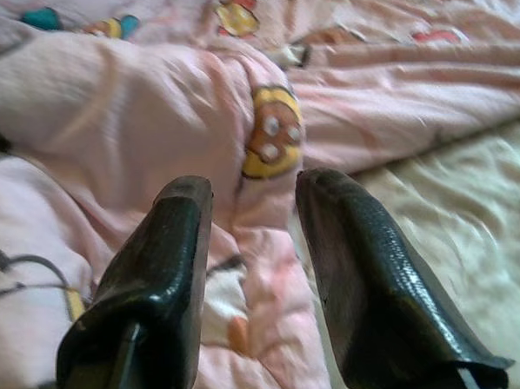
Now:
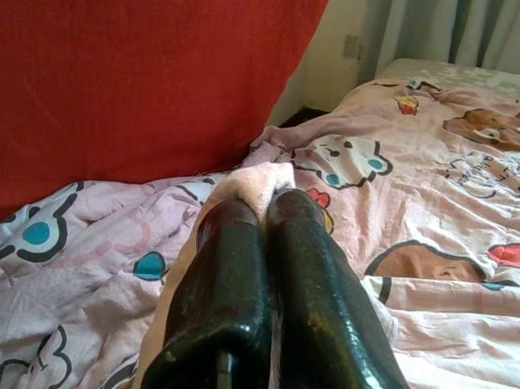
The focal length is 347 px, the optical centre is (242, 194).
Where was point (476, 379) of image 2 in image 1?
[385, 98]
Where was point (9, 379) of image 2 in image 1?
out of view
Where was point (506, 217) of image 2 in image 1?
[431, 15]
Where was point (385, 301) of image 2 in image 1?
[305, 64]
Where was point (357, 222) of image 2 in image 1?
[283, 21]
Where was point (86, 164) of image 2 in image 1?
out of view
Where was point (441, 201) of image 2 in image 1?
[370, 4]
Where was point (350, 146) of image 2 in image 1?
out of view
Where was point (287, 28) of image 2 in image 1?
out of view
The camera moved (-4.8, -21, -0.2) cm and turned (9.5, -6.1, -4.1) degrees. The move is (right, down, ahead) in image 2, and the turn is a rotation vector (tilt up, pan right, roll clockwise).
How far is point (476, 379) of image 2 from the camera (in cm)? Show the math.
In image 1: (385, 98)
Lens distortion: small
With the camera's turn undone = (385, 98) rotated by (-9.5, 6.1, 4.1) degrees = (430, 166)
Shift in y = 166 - 379 = -213 px
Pixels from centre = 166 - 194 = -28 px
Depth = (focal length * move down - pixels from centre * move ahead) / shift = (347 * (-21) - (-28) * (-0.2)) / (-213) = (-7287 - 5.6) / (-213) = -7292.6 / (-213) = 34.2 cm
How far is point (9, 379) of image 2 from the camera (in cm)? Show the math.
In image 1: out of view, so can't triangulate
Depth ~ 33.1 cm
